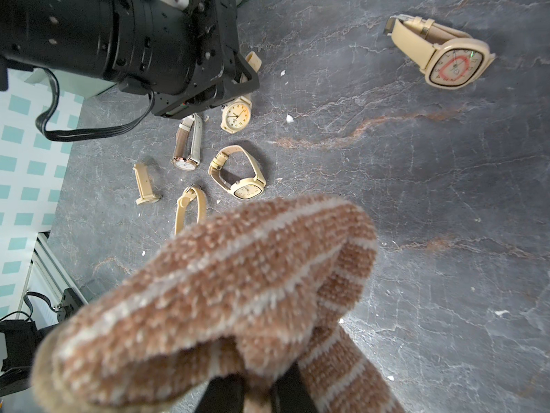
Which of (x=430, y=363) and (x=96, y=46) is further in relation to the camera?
(x=430, y=363)

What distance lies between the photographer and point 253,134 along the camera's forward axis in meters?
0.282

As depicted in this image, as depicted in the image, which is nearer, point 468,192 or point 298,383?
point 298,383

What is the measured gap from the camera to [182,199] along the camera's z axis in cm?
30.6

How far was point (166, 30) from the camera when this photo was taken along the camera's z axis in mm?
148

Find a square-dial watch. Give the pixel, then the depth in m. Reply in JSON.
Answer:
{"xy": [454, 64], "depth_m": 0.191}

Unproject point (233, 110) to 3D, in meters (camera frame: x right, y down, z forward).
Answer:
(-0.053, -0.113, 0.285)

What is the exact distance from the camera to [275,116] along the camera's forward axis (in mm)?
271

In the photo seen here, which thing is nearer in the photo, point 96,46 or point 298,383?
point 298,383

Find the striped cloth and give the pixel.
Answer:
[234,286]

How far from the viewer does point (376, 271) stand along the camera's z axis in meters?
0.219

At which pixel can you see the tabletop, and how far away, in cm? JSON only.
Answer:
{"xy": [430, 214], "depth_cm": 20.5}

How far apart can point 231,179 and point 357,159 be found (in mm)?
150

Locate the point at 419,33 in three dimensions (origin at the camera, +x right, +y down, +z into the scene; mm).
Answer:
(117, -132, 198)

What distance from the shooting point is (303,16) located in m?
0.263

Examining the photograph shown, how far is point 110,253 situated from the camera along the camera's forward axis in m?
0.395

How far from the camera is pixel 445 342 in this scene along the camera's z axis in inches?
7.75

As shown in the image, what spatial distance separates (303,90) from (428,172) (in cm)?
14.4

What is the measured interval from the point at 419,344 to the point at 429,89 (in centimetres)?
20.0

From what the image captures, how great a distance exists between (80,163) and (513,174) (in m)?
0.668
